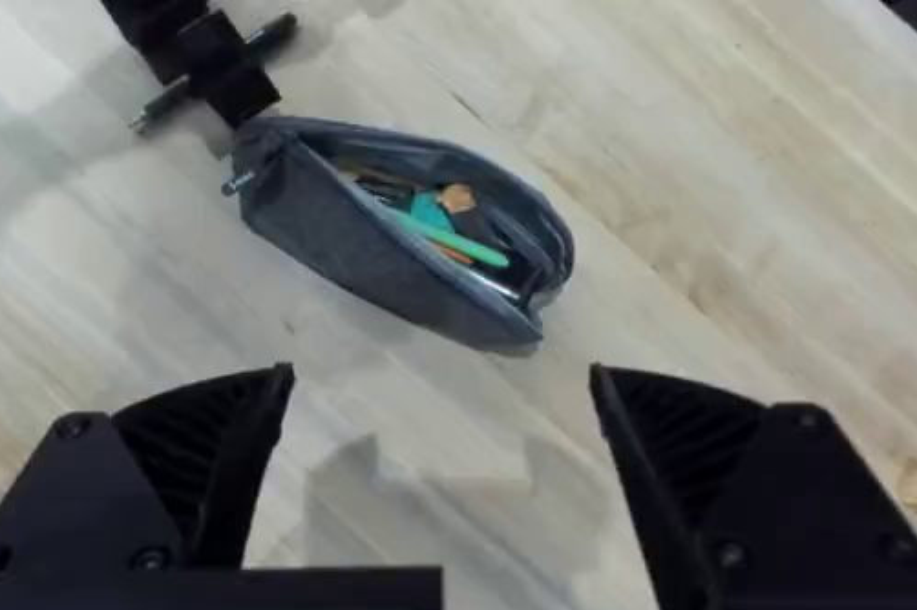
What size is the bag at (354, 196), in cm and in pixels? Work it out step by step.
True size ≈ 23.3 cm
Edge pixels: (235, 142), (559, 290)
Apparent size = √((559 - 235)² + (290 - 142)²) = 356 px
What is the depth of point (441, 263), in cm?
39.7
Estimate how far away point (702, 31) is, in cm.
53.9
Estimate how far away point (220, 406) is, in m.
0.16
